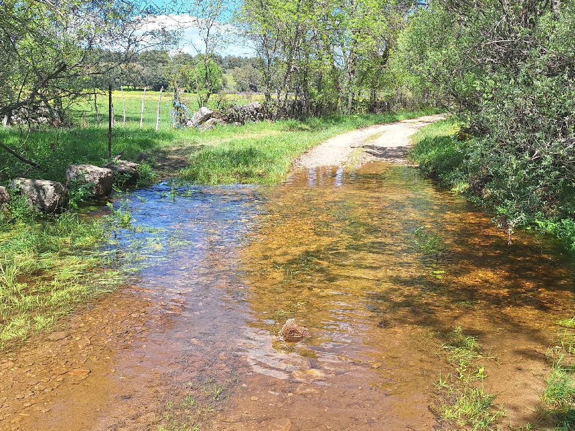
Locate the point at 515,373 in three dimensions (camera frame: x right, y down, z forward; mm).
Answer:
(2191, 1520, 4389)

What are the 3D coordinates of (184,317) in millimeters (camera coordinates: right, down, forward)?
(-1217, 1225, 5916)

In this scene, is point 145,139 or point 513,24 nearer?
point 513,24

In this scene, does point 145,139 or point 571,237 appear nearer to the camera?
point 571,237

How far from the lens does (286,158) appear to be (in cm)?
1867

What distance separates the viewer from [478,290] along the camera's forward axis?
6.46 meters

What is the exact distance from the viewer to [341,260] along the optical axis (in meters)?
7.82

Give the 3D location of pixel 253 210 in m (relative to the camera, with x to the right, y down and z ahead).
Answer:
(-0.78, -0.13, 11.49)

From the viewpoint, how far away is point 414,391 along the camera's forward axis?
4.26m

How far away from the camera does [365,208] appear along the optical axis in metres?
11.4

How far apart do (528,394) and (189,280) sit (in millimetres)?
4727

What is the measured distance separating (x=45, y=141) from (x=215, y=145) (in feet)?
20.8

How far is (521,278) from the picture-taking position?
22.5 ft

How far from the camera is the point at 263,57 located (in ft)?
93.6

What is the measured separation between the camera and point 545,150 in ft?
23.1

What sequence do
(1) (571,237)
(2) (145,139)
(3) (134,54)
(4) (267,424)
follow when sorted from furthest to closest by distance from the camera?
(2) (145,139), (3) (134,54), (1) (571,237), (4) (267,424)

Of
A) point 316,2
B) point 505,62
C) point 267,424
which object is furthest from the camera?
point 316,2

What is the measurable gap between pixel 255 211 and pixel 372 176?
20.2 feet

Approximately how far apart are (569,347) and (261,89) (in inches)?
1135

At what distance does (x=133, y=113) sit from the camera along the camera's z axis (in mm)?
43946

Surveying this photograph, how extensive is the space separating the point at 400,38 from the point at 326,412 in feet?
72.5

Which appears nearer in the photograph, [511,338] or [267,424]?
[267,424]

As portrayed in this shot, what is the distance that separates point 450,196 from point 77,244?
904cm
